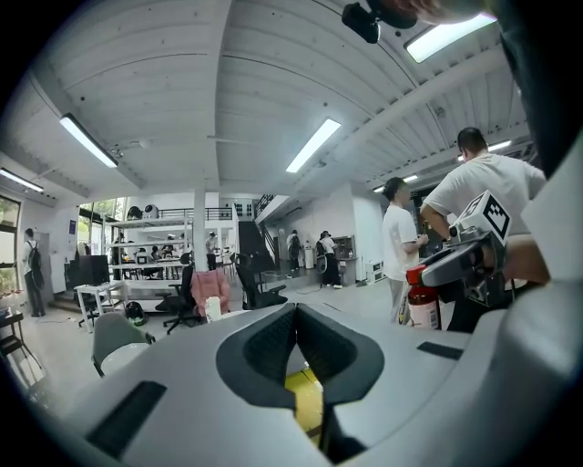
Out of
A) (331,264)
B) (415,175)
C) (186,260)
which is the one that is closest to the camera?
(186,260)

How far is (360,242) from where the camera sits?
3403 millimetres

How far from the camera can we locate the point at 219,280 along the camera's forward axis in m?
2.317

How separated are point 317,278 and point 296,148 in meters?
3.414

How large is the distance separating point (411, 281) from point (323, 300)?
293.8 centimetres

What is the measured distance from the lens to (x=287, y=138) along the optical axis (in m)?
1.918

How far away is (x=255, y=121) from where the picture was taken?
1514 millimetres

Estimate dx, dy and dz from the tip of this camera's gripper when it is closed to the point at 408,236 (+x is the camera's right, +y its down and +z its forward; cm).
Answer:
(92.8, -4.0, 83.1)

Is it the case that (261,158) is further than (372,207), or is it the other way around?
(372,207)

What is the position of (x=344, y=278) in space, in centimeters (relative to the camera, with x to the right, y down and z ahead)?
(130.6, 112.9, 336.0)

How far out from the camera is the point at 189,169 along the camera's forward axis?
225.5 centimetres

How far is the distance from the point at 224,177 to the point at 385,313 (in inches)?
165.54

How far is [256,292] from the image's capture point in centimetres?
166.3

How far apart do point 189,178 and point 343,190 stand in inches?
153.61

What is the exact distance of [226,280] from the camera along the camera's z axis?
232.4 cm

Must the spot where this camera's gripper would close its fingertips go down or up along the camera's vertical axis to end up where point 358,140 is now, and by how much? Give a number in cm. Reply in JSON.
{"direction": "up", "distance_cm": 153.7}

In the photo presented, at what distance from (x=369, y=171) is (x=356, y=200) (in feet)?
2.725

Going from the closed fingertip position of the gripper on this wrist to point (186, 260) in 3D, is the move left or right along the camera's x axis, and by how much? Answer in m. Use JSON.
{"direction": "left", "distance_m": 1.614}

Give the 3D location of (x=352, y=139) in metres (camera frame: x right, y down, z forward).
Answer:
(0.920, -1.530, 1.842)

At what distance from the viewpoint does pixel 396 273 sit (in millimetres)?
1016

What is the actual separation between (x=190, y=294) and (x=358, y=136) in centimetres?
350.7

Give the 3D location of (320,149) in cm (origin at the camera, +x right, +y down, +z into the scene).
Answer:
(46.8, -155.1, 223.0)

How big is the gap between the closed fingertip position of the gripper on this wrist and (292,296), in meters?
3.299

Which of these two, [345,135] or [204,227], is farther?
[204,227]

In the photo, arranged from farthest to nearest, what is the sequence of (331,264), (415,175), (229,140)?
1. (331,264)
2. (415,175)
3. (229,140)

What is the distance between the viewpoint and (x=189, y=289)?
168.2cm
